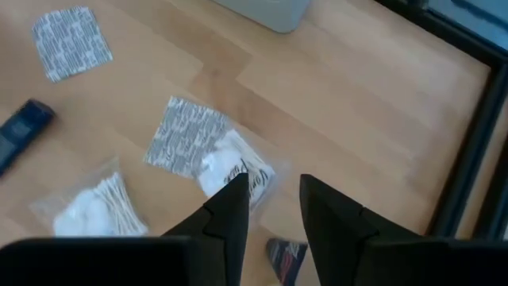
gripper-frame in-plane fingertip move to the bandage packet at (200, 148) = Left: 8 cm / down: 7 cm
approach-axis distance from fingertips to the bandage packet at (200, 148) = 21 cm
